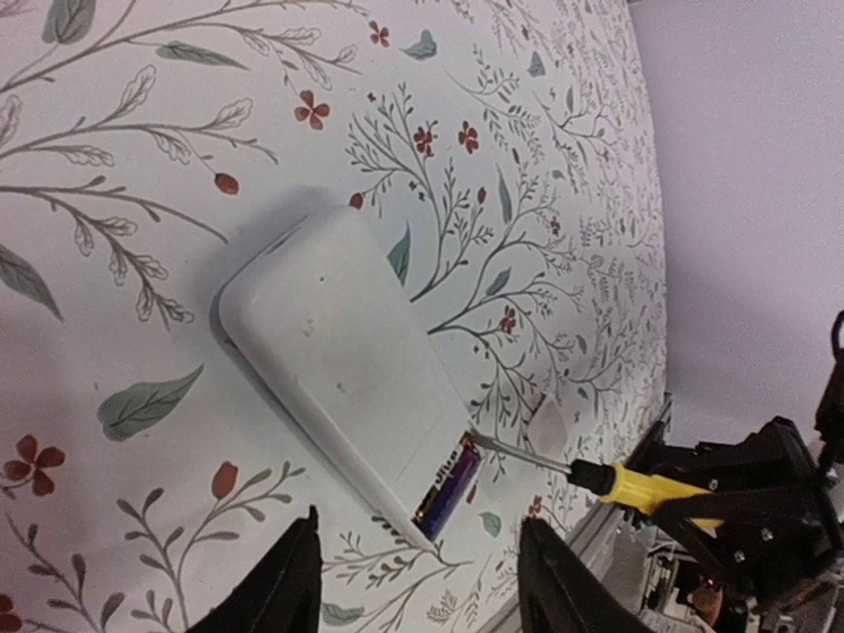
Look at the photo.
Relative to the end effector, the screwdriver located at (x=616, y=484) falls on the right.
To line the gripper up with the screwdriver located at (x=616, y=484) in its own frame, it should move 3.4 in to the right and 2.2 in down.
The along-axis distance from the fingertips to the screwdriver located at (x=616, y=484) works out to 2.5 in.
